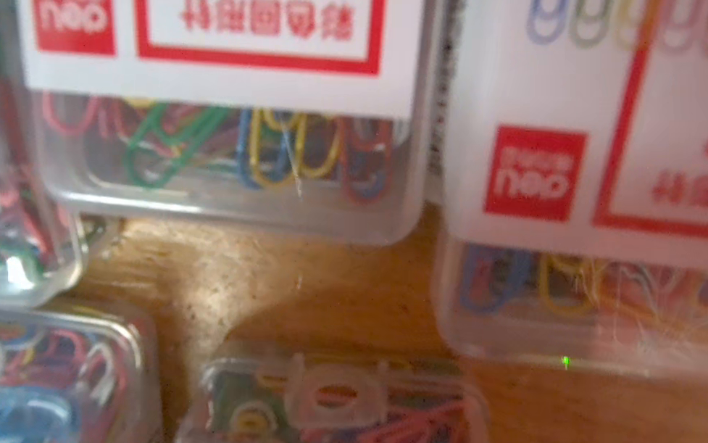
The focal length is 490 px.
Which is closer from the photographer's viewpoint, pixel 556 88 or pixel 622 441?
pixel 556 88

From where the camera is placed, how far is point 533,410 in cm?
9.7

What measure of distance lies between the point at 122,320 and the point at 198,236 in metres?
0.021

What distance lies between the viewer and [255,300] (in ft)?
0.311

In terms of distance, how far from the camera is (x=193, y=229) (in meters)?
0.092

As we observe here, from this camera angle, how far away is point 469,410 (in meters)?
0.082

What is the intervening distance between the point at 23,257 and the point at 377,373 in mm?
60

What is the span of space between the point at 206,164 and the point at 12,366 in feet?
0.168

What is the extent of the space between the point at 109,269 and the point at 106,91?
48mm

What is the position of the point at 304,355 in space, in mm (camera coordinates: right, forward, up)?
(-10, 93, -24)

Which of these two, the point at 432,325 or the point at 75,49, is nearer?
the point at 75,49

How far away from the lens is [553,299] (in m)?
0.067

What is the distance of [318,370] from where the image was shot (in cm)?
8.6

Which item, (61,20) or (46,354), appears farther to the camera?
(46,354)

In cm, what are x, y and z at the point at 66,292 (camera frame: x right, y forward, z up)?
(-5.9, 9.7, -1.4)

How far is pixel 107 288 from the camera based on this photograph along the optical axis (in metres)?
0.097

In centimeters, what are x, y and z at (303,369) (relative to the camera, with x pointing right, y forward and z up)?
(-0.9, 8.8, -2.5)

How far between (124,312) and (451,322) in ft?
0.209

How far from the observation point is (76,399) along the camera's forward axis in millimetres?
80

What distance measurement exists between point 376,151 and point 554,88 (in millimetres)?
21

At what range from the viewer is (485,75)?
0.179 ft
